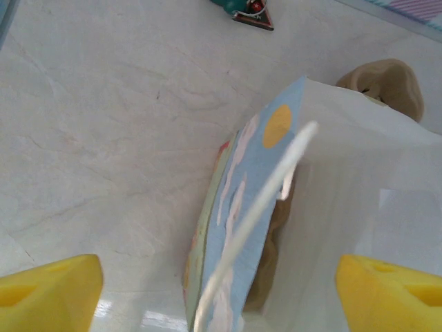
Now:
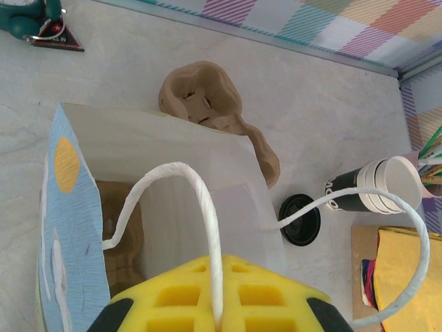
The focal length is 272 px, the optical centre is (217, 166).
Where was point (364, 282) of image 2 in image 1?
out of view
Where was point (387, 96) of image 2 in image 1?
out of view
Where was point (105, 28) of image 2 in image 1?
[294, 10]
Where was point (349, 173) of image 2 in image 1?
out of view
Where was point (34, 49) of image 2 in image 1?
[233, 23]
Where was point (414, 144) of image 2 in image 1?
out of view
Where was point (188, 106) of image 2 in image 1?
hidden
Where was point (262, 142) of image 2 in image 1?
hidden
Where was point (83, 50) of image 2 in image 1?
[272, 29]
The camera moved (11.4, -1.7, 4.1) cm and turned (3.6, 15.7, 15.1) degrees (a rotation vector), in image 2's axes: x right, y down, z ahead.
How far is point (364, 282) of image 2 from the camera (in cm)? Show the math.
Match in image 1: out of view, so can't triangulate
Depth by eye ≈ 48.5 cm
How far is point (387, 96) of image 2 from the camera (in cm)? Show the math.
Match in image 1: out of view, so can't triangulate
Depth by eye ≈ 68.0 cm
